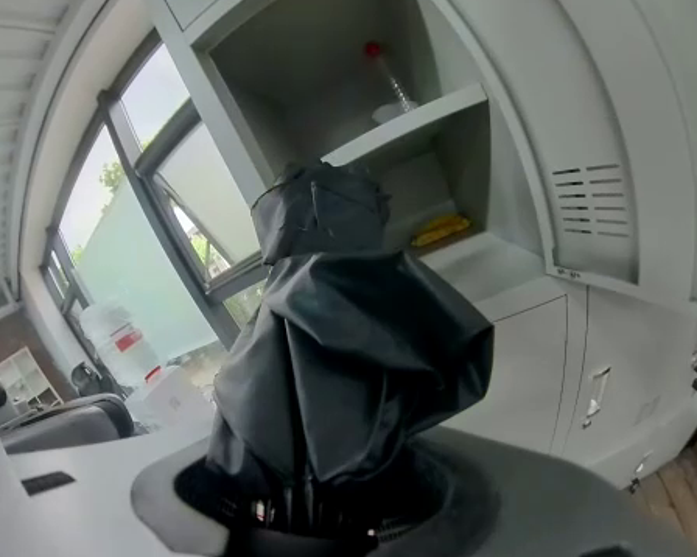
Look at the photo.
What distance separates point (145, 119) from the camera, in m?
0.904m.
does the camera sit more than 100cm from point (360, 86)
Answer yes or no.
No.
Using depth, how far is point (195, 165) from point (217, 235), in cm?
About 39.0cm apart.
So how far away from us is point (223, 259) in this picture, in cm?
That's 117.6cm.
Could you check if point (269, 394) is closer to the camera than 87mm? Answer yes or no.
Yes.
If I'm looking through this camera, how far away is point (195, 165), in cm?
Somewhere near 99.6cm.
